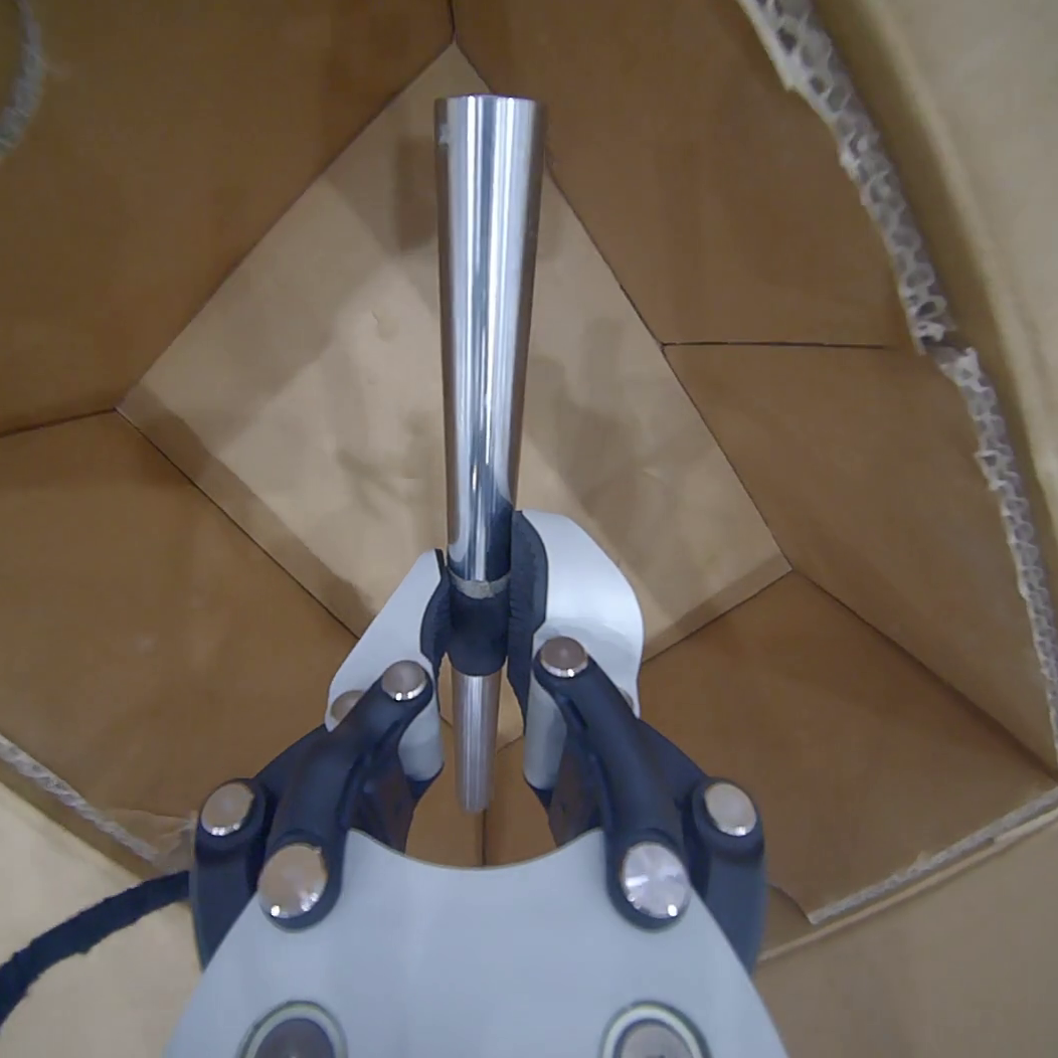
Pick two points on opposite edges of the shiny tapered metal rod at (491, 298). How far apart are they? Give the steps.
True size ~ 11.8 cm
Edges: (488, 94), (499, 669)
Size in pixels = sqrt((499 - 488)**2 + (669 - 94)**2) = 575 px
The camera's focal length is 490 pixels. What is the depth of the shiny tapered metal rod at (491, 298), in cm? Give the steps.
Depth = focal length * true size / size in pixels = 490 * 11.8 / 575 = 10.1 cm
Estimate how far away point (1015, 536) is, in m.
0.094
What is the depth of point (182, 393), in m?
0.224
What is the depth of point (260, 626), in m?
0.218
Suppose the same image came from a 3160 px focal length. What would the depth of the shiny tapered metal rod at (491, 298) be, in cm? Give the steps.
Depth = focal length * true size / size in pixels = 3160 * 11.8 / 575 = 64.8 cm
